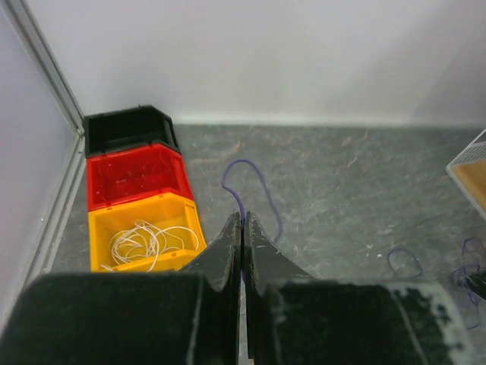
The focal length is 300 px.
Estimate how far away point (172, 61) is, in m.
0.633
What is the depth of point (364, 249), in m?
0.573
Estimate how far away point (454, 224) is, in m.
0.618
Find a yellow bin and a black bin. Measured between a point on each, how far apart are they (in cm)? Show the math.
Yellow bin: at (164, 211), depth ≈ 55.3 cm
Black bin: at (142, 125), depth ≈ 68.5 cm
Gap in the image plane ≈ 20.4 cm
Depth gap = 68.5 − 55.3 = 13.2 cm
Total distance = √(gap in the image plane² + depth gap²) = √(20.4² + 13.2²) = 24.3 cm
